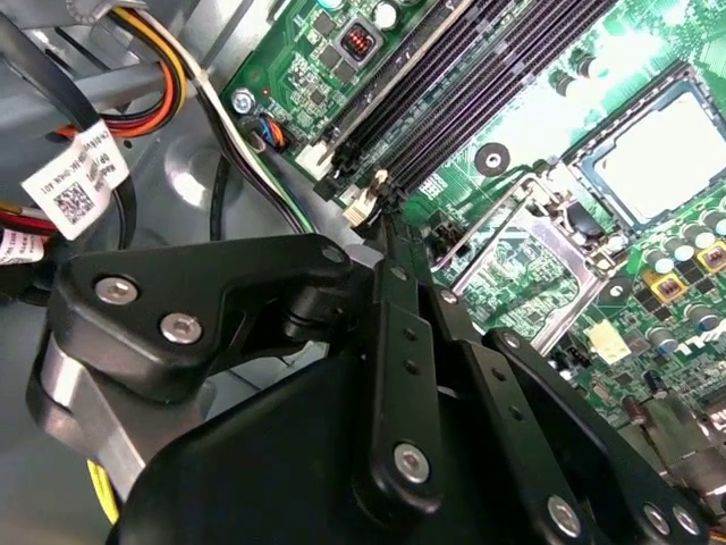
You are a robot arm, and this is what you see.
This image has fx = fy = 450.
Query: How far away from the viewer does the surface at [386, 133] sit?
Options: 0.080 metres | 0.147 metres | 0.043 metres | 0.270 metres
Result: 0.147 metres
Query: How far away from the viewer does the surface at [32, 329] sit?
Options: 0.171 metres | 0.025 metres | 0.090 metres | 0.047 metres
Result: 0.171 metres
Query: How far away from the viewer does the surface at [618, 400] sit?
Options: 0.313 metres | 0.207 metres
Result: 0.207 metres
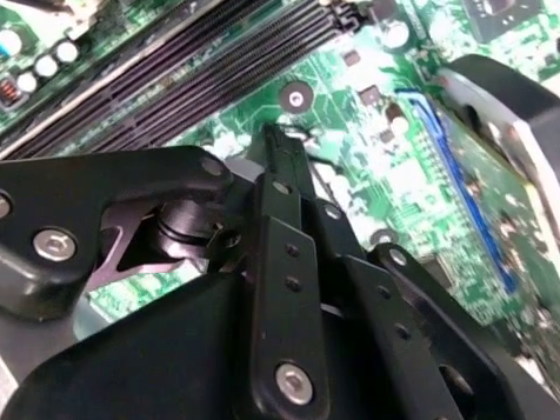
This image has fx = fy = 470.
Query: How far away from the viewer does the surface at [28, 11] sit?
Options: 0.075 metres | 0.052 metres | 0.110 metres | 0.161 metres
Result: 0.110 metres
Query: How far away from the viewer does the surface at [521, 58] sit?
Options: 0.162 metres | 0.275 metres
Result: 0.162 metres
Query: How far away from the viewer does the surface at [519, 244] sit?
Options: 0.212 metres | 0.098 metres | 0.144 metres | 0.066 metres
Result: 0.144 metres
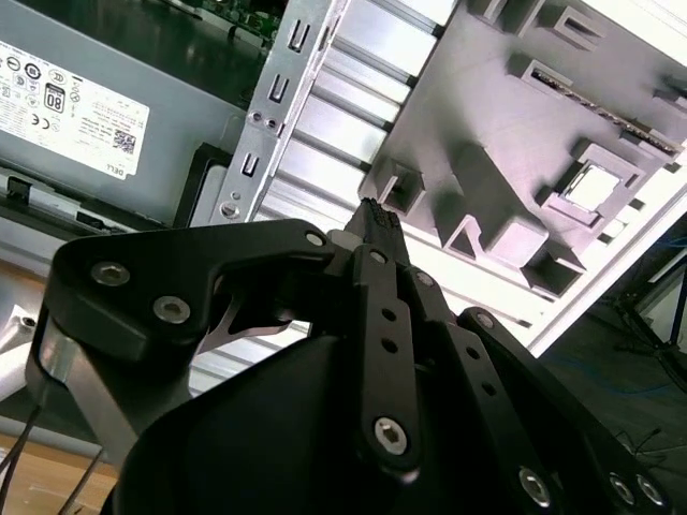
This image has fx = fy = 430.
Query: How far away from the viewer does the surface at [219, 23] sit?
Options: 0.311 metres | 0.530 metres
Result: 0.311 metres
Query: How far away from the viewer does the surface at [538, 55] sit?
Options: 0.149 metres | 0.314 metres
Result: 0.314 metres
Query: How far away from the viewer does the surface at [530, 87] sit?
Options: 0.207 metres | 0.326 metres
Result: 0.326 metres
